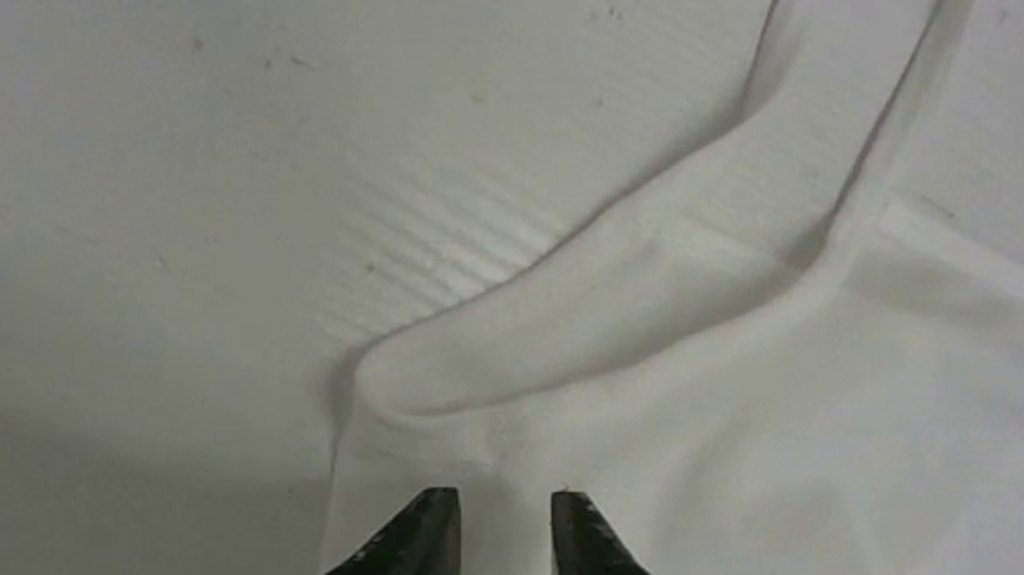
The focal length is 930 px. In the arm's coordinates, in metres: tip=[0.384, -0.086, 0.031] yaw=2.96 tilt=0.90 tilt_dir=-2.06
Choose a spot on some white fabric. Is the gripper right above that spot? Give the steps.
White fabric: at (882, 450)
Going straight down, the gripper lands at: (465, 499)
Error right in the image ≈ 0.091 m
Error up in the image ≈ 0.006 m
Image right, in the arm's axes = (cos(yaw), sin(yaw)) = (cos(2.96), sin(2.96)) = (-0.984, 0.181)
Image up, in the arm's axes = (-sin(yaw), cos(yaw)) = (-0.181, -0.984)
Move = error right × image right + error up × image up = 0.091 × (-0.984, 0.181) + 0.006 × (-0.181, -0.984) = (-0.091, 0.011) m
Target = tip + move = (0.384, -0.086) + (-0.091, 0.011) = (0.293, -0.075) m
Distance to move = √((-0.091)² + 0.011²) = 0.092 m
Lined up (within 0.02 m)? 0.092 ≥ 0.02, so no
